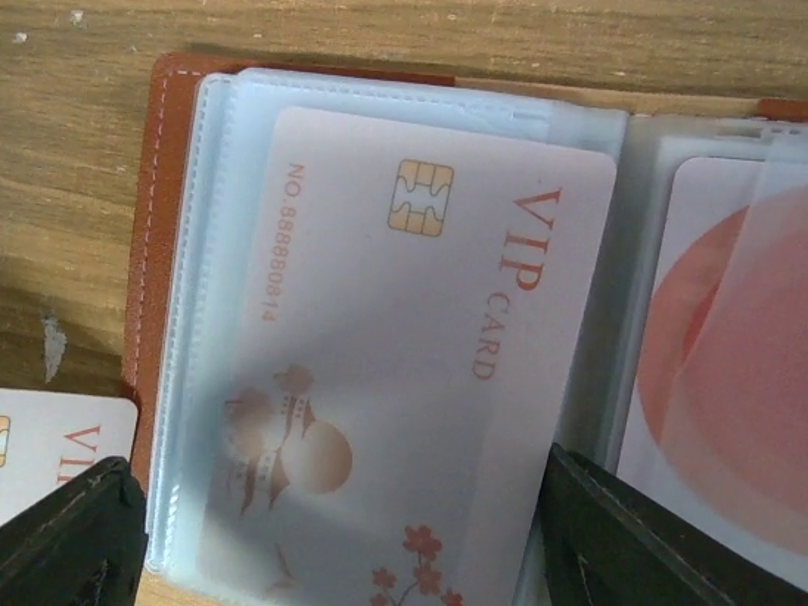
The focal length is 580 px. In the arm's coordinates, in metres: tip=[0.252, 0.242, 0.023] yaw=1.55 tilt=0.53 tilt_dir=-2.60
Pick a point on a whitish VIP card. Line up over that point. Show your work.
Whitish VIP card: at (422, 257)
Spot straight below the gripper: (341, 488)
Error right in the image: about 0.014 m
Error up in the image: about 0.037 m
Image right, in the arm's axes = (cos(yaw), sin(yaw)) = (cos(1.55), sin(1.55)) = (0.021, 1.000)
Image up, in the arm's axes = (-sin(yaw), cos(yaw)) = (-1.000, 0.021)
Move = error right * image right + error up * image up = 0.014 * (0.021, 1.000) + 0.037 * (-1.000, 0.021) = (-0.037, 0.015) m
New position = tip + move = (0.252, 0.242) + (-0.037, 0.015) = (0.215, 0.257) m
Length of the move = sqrt((-0.037)^2 + 0.015^2) = 0.040 m
Lined up to begin with (within 0.02 m)? 0.040 >= 0.02, so no
